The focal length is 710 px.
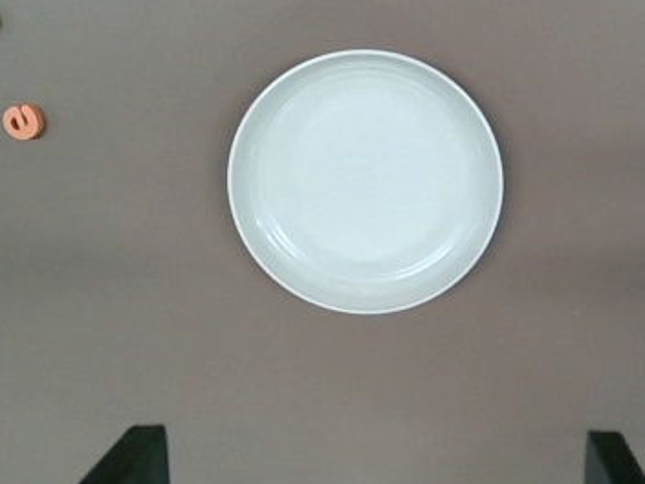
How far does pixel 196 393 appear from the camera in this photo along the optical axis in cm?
61.8

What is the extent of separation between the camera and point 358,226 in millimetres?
546

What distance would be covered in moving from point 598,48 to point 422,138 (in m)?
0.142

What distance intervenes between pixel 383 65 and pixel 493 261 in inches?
6.84

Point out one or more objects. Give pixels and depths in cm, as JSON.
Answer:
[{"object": "beige plate", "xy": [365, 180], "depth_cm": 53.2}]

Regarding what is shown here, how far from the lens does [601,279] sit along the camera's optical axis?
53.4cm

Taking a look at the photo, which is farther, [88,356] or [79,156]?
[88,356]

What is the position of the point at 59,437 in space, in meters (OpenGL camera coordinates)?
(-0.218, -0.163, -0.650)

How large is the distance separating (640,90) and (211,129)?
12.48 inches

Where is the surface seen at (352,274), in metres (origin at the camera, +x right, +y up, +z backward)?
(0.025, -0.024, -0.558)

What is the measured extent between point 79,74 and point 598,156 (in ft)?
1.265

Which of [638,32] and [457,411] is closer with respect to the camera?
[638,32]

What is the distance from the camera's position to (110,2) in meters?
0.516

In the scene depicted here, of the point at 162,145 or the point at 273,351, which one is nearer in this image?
the point at 162,145

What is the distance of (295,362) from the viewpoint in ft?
1.957

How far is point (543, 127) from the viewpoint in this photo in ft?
1.645

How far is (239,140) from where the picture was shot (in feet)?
1.694

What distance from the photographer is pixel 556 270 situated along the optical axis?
0.537 meters
